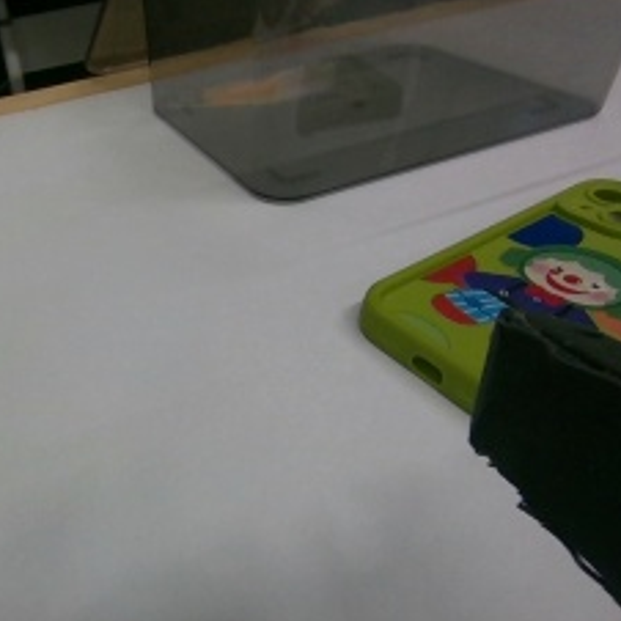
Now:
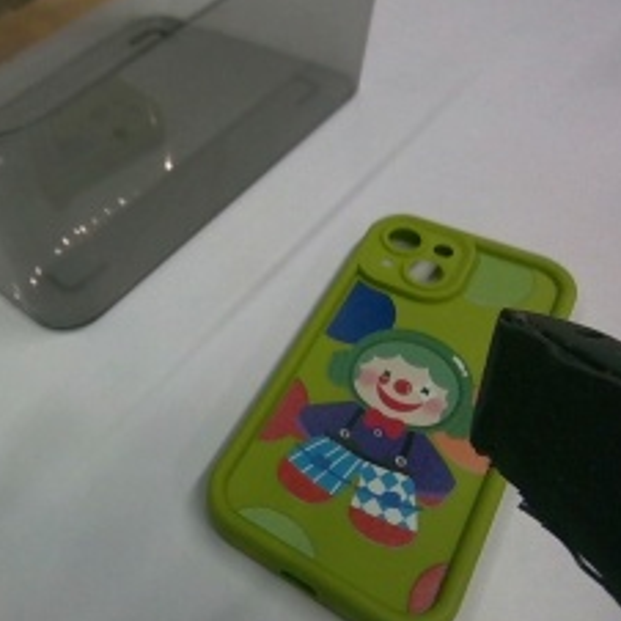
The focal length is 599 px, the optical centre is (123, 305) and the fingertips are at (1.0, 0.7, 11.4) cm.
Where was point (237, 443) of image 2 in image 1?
[400, 276]
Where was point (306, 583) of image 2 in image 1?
[434, 367]
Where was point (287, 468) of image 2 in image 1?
[441, 300]
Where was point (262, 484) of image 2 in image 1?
[415, 304]
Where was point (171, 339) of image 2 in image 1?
[361, 225]
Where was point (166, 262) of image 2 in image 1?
[371, 186]
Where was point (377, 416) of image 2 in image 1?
[540, 290]
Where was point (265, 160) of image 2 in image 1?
[487, 137]
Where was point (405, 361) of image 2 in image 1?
[581, 266]
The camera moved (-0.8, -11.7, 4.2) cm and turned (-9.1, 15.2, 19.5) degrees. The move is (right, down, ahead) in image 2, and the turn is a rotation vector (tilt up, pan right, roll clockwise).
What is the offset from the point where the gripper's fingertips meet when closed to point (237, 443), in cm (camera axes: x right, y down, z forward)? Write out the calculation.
Match in image 1: (400, 276)
Lens distortion: small
Corrected for the turn = (400, 276) rotated by (9.1, -15.2, -19.5) degrees = (193, 125)
Disparity in y = 125 - 443 = -318 px
Pixels from centre = 125 - 305 = -180 px
Depth = (focal length * move down - pixels from centre * move ahead) / disparity = (599 * (-11.7) - (-180) * 4.2) / (-318) = (-7008.3 - (-756)) / (-318) = -6252.3 / (-318) = 19.7 cm
Right of the camera = (x - centre x) * depth / focal length = (237 - 123) * 19.7 / 599 = 3.7 cm
Down from the camera = (y - centre y) * depth / focal length = (443 - 305) * 19.7 / 599 = 4.5 cm
Offset = (right, down, depth) - fingertips = (3.7, 4.5, 19.7) - (1.0, 0.7, 11.4) = (2.7, 3.8, 8.3) cm
Between the fingers? no
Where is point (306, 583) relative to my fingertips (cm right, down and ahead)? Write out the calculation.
Match in image 1: (434, 367)
Lens distortion: small
Corrected for the turn = (434, 367) rotated by (9.1, -15.2, -19.5) degrees = (244, 199)
Disparity in y = 199 - 583 = -384 px
Pixels from centre = 199 - 305 = -106 px
Depth = (focal length * move down - pixels from centre * move ahead) / disparity = (599 * (-11.7) - (-106) * 4.2) / (-384) = (-7008.3 - (-445.2)) / (-384) = -6563.1 / (-384) = 17.1 cm
Right of the camera = (x - centre x) * depth / focal length = (306 - 123) * 17.1 / 599 = 5.2 cm
Down from the camera = (y - centre y) * depth / focal length = (583 - 305) * 17.1 / 599 = 7.9 cm
Offset = (right, down, depth) - fingertips = (5.2, 7.9, 17.1) - (1.0, 0.7, 11.4) = (4.2, 7.2, 5.7) cm
Between the fingers? no
